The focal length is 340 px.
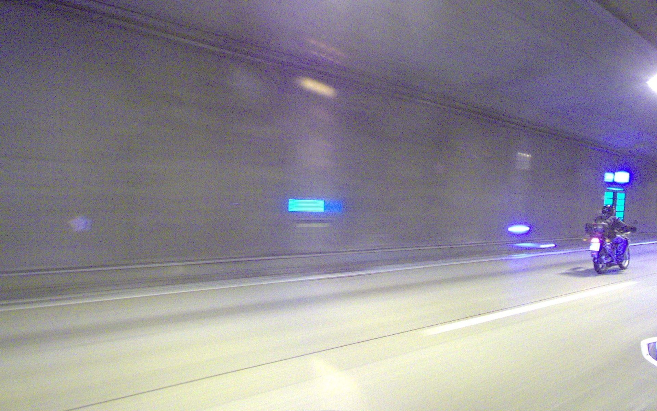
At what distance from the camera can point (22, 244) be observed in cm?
607

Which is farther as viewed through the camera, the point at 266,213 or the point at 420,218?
the point at 420,218

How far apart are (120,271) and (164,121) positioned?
3.11 meters

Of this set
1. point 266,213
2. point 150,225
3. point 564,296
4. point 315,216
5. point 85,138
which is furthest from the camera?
point 315,216

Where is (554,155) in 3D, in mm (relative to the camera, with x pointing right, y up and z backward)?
(10694, 2412, -16117)

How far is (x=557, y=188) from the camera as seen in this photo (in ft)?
54.0

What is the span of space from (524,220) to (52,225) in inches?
643

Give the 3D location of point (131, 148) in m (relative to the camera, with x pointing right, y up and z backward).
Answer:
(-4.10, 1.17, -6.90)

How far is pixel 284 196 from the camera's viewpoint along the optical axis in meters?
8.72

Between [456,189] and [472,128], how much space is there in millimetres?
2431

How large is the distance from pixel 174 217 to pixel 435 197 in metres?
8.34

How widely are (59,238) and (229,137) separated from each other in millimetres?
3828

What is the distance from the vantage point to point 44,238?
6.25 meters

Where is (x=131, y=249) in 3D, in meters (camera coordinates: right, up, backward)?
(-4.13, -0.83, -6.98)

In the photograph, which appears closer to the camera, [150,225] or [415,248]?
[150,225]

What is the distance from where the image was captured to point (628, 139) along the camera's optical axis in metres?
18.4

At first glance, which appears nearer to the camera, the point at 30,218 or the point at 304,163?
the point at 30,218

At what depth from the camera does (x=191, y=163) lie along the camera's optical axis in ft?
24.7

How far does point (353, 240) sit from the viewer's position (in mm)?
9977

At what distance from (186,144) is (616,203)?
80.1 feet

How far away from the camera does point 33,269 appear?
20.3 feet

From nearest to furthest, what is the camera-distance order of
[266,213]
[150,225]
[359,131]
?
[150,225] → [266,213] → [359,131]

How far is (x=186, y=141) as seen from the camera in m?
7.45
